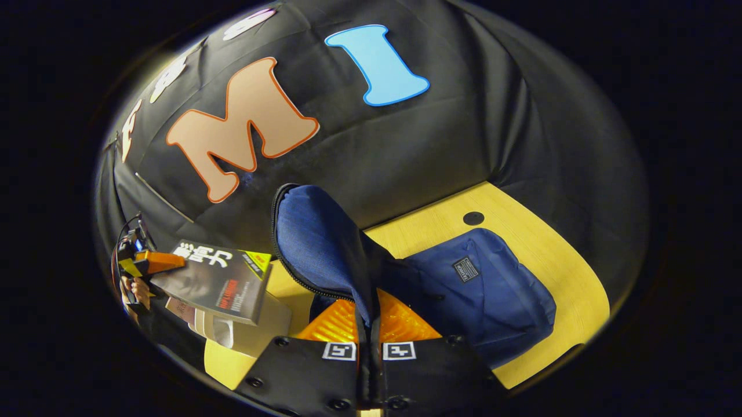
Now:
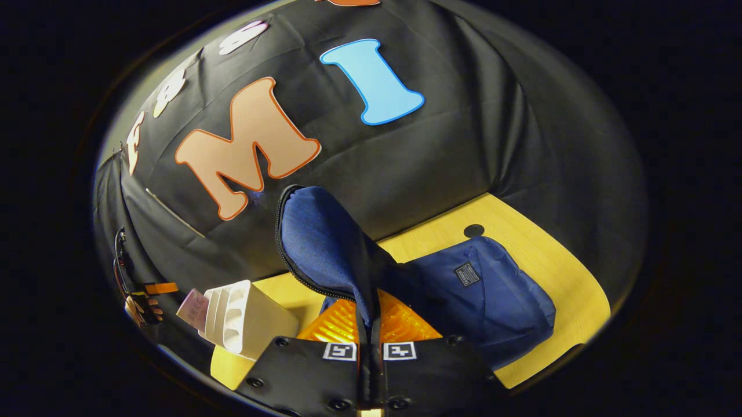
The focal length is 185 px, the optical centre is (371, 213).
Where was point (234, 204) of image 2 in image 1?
[224, 186]
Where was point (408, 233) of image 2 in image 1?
[406, 218]
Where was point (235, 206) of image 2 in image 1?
[226, 187]
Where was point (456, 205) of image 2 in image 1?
[454, 193]
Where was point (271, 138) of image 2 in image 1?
[267, 117]
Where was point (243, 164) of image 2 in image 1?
[236, 144]
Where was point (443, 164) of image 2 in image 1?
[444, 150]
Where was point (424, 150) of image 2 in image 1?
[426, 134]
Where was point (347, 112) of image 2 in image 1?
[349, 93]
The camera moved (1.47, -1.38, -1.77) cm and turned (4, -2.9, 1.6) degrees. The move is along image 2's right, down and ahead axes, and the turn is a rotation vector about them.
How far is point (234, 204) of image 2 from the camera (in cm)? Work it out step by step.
In image 1: (224, 186)
Lens distortion: too large to triangulate
Estimated depth ≈ 39.2 cm
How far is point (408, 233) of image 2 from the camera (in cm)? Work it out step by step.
In image 1: (406, 218)
Lens distortion: small
Without the rotation = (406, 218) rotated by (-4, 2.9, -1.6) degrees = (416, 230)
Disparity in x = 416 - 408 = 8 px, too small to triangulate
Estimated depth ≈ 51.9 cm
